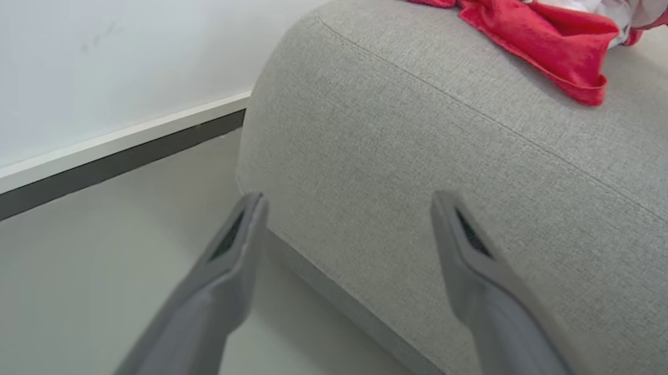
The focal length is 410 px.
**Question:** Point to the grey sofa. Answer null if you can't see it.
**Answer:** (555,204)

